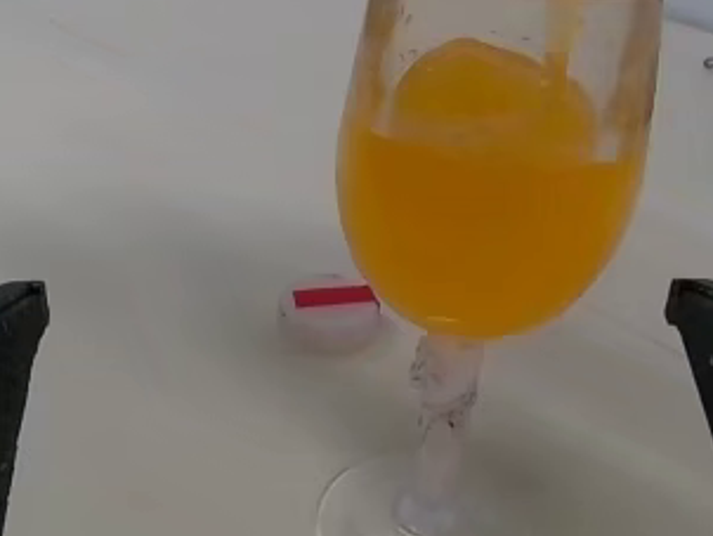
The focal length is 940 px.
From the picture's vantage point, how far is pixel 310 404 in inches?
12.74

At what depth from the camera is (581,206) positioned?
0.20 meters

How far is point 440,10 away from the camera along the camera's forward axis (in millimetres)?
192

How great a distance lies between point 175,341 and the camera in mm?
349

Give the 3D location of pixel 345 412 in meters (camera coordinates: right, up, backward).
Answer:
(-0.004, -0.049, -0.323)

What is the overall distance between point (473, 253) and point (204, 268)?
0.20 metres

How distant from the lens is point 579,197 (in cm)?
20.3

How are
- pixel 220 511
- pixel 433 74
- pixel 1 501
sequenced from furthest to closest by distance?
pixel 220 511, pixel 433 74, pixel 1 501

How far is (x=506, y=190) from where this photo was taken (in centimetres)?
19.8

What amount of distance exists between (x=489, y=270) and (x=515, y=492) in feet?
0.37

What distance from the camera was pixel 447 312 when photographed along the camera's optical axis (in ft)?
0.72

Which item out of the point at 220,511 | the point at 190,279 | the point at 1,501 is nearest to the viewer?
the point at 1,501

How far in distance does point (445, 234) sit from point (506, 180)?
18 millimetres

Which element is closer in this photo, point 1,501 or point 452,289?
point 1,501

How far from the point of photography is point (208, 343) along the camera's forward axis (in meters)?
0.35

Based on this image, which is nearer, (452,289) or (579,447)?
(452,289)

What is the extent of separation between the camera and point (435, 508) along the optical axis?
0.29 metres

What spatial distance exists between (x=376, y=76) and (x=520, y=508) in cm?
15.1

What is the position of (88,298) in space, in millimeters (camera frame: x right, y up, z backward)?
(-108, -12, -366)

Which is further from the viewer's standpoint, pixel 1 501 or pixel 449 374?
pixel 449 374

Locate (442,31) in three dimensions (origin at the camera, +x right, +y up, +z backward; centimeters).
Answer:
(1.8, 4.9, -19.3)

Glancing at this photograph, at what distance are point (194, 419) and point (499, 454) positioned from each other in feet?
0.33

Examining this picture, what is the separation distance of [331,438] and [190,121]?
257 mm
